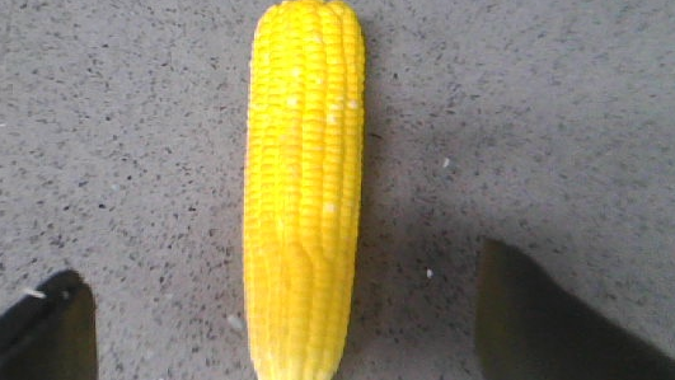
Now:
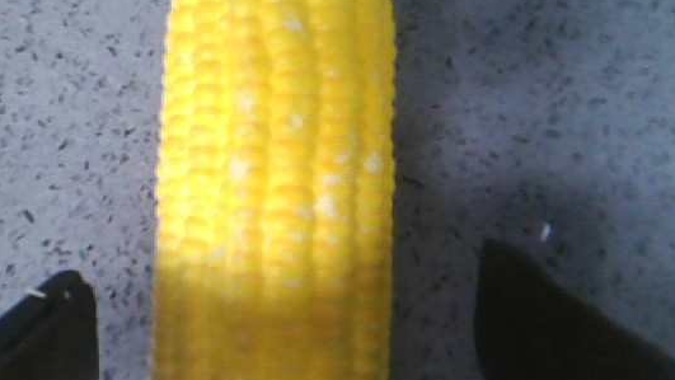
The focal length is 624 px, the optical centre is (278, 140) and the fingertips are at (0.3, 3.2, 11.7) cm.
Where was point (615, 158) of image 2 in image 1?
[484, 125]
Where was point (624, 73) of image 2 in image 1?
[489, 82]
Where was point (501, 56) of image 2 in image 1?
[423, 72]
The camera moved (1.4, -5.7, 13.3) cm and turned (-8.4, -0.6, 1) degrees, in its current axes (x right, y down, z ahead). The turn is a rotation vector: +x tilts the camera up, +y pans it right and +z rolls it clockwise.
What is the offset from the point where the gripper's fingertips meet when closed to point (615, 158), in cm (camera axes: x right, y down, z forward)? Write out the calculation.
In image 1: (484, 125)
Lens distortion: small
Corrected for the turn = (484, 125) rotated by (8.4, 0.6, -1) degrees = (493, 29)
Shift in y = 29 - 158 = -129 px
Pixels from centre = 29 - 140 = -111 px
Depth = (focal length * move down - pixels from centre * move ahead) / shift = (624 * (-5.7) - (-111) * 13.3) / (-129) = (-3556.8 - (-1476.3)) / (-129) = -2080.5 / (-129) = 16.1 cm
Right of the camera = (x - centre x) * depth / focal length = (615 - 278) * 16.1 / 624 = 8.7 cm
Down from the camera = (y - centre y) * depth / focal length = (158 - 140) * 16.1 / 624 = 0.5 cm
Offset = (right, down, depth) - fingertips = (8.7, 0.5, 16.1) - (0.3, 3.2, 11.7) = (8.4, -2.7, 4.4) cm
Would closing now pinch that exact spot? no
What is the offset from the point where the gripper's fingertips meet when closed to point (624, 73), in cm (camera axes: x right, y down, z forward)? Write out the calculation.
In image 1: (489, 82)
Lens distortion: small
Corrected for the turn = (489, 82) rotated by (8.4, 0.6, -1) degrees = (500, -17)
Shift in x = 500 - 624 = -124 px
Pixels from centre = 500 - 278 = 222 px
Depth = (focal length * move right - pixels from centre * move ahead) / shift = (624 * 1.4 - 222 * 13.3) / (-124) = (873.6 - 2952.6) / (-124) = -2079 / (-124) = 16.8 cm
Right of the camera = (x - centre x) * depth / focal length = (624 - 278) * 16.8 / 624 = 9.3 cm
Down from the camera = (y - centre y) * depth / focal length = (73 - 140) * 16.8 / 624 = -1.8 cm
Offset = (right, down, depth) - fingertips = (9.3, -1.8, 16.8) - (0.3, 3.2, 11.7) = (9.0, -5.0, 5.1) cm
Would closing now pinch that exact spot? no
